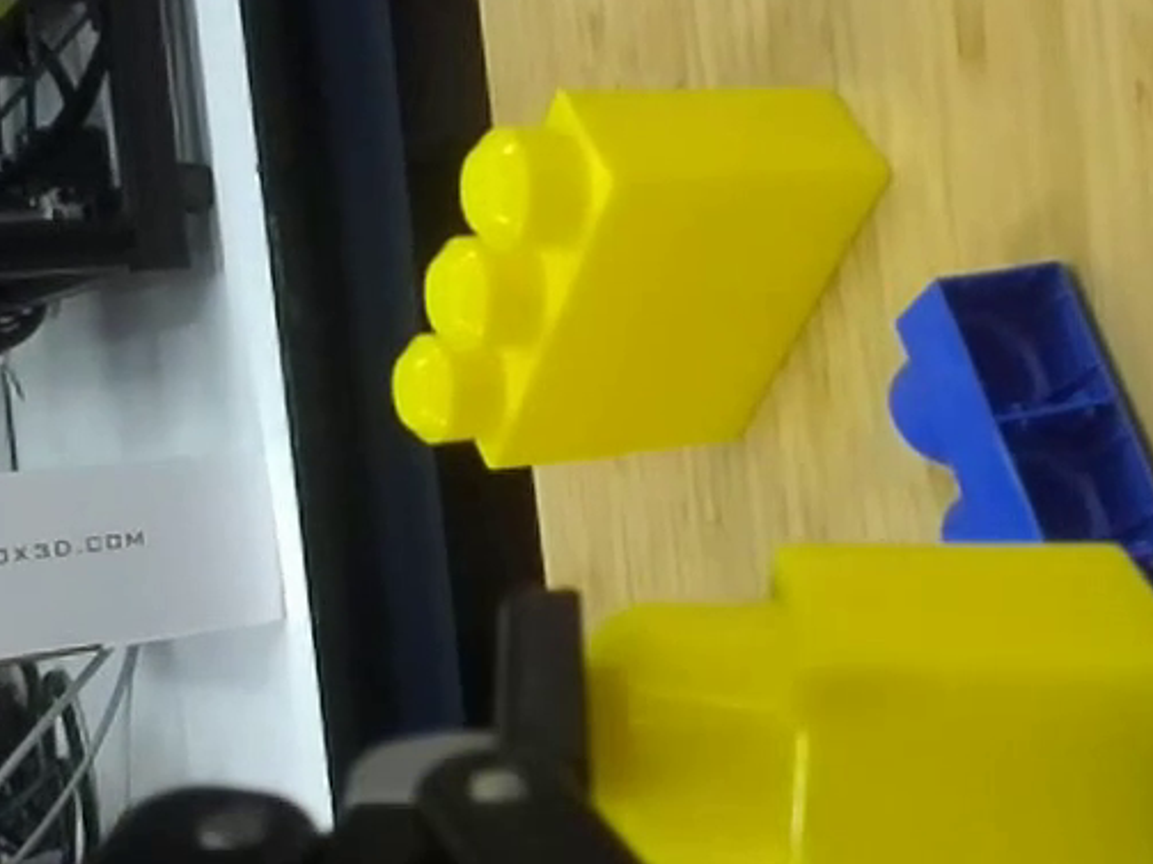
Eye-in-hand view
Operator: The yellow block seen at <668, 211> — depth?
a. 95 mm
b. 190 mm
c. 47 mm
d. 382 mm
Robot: d
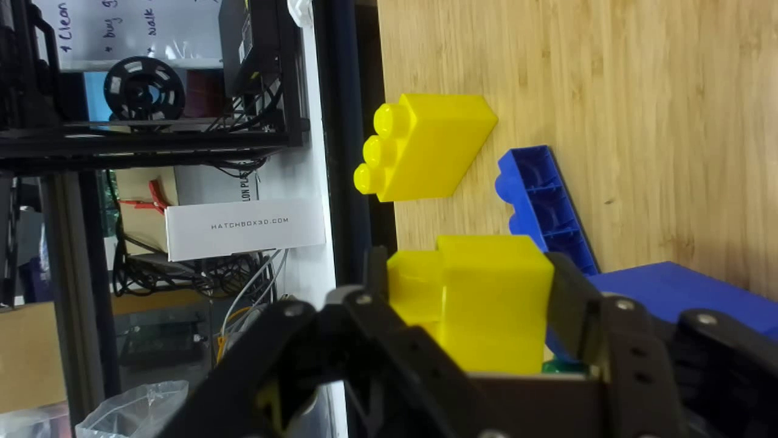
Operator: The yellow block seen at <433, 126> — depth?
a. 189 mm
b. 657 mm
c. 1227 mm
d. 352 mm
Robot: d
